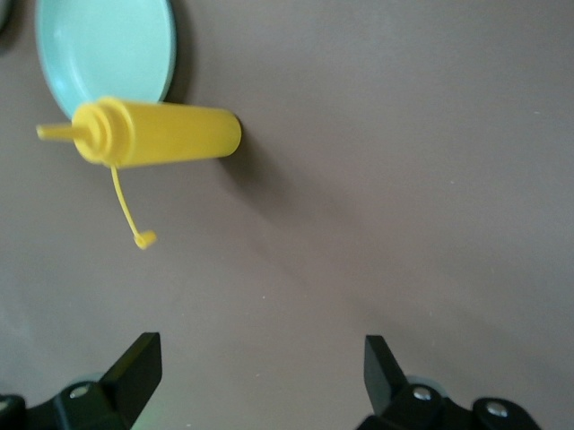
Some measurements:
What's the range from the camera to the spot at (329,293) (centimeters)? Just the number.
34.5
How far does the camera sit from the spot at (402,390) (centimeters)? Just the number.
10.8
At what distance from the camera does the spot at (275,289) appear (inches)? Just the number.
14.6
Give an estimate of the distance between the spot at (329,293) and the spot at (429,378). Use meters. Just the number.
0.120
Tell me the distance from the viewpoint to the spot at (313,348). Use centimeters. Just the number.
36.9
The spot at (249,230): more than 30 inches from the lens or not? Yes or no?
no
